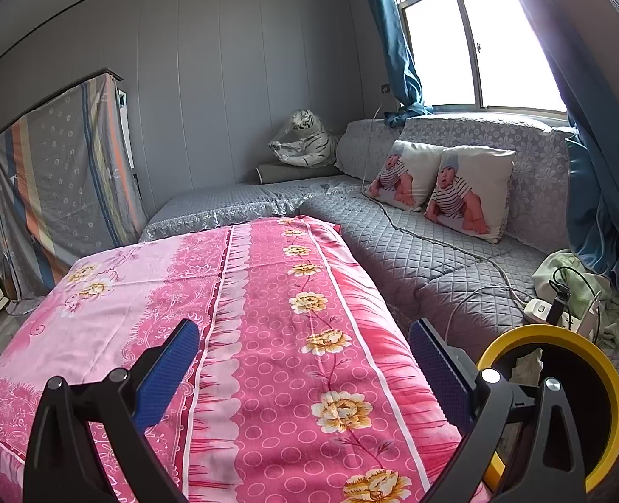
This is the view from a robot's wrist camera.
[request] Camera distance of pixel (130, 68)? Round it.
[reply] 149 cm
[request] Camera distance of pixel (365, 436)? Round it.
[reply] 16 cm
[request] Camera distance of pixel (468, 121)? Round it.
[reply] 100 cm
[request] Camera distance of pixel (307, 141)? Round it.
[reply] 208 cm
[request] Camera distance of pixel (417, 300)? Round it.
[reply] 61 cm
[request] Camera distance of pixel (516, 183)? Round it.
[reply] 77 cm
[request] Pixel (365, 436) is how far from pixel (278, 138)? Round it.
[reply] 213 cm
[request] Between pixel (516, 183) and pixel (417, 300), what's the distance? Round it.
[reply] 69 cm
